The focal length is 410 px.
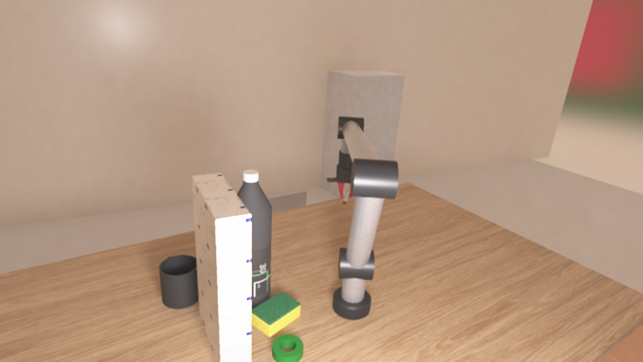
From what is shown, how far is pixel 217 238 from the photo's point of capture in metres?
0.629

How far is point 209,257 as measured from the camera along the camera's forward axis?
2.308 ft

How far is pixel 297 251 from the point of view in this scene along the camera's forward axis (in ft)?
3.758

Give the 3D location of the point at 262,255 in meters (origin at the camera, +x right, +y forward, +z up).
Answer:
(-0.124, 0.858, -0.155)

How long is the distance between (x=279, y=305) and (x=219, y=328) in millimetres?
198

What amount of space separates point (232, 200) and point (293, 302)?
12.53 inches

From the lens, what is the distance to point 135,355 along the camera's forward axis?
76.7cm

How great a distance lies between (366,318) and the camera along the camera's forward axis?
903mm

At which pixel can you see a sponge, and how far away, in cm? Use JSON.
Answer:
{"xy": [275, 313], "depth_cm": 84.8}

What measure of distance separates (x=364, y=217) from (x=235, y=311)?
0.274m

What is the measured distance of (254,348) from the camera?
0.802m

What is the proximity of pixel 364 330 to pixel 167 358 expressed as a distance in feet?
1.285

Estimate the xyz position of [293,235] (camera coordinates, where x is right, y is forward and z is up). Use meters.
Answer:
(-0.083, 1.227, -0.162)

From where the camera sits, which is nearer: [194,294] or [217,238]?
[217,238]

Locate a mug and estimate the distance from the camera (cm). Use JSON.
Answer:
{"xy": [179, 285], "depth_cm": 87.2}

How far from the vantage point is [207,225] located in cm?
68.1

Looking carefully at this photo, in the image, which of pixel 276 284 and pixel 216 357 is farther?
pixel 276 284

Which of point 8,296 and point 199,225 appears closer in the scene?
point 199,225

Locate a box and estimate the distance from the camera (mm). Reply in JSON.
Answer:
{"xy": [223, 266], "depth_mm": 652}

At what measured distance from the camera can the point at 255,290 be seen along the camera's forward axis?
881 millimetres
